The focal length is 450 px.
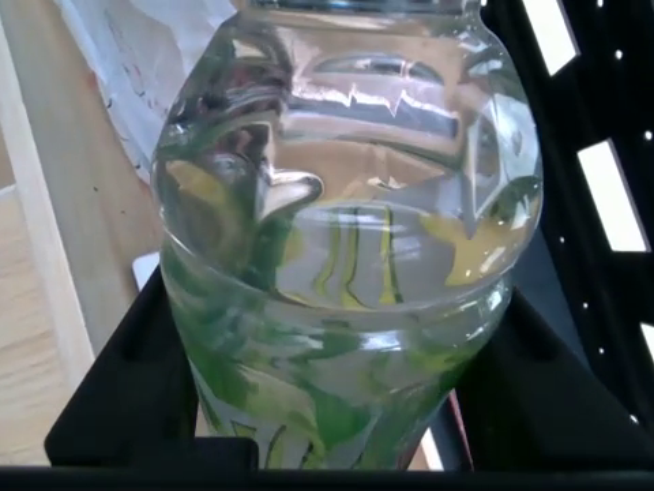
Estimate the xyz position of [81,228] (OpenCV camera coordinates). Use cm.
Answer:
(-16.1, -1.1, 27.8)

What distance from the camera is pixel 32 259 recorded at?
24.1 centimetres

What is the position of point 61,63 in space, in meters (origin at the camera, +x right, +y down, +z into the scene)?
(-0.200, -0.137, 0.319)

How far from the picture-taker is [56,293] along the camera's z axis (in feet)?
0.798

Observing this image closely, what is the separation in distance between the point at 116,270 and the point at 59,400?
9.6 centimetres

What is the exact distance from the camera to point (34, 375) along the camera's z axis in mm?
237

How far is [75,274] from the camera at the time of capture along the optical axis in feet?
0.851

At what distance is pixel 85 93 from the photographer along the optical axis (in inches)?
13.25

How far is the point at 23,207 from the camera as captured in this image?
0.243 m

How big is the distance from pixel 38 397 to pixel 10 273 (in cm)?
7.3

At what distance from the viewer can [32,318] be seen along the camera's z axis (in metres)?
0.238

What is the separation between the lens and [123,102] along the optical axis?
0.335 metres

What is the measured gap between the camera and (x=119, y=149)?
0.363 meters

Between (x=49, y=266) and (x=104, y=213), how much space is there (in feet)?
0.250

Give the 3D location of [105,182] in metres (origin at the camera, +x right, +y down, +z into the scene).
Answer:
(-0.169, -0.048, 0.327)
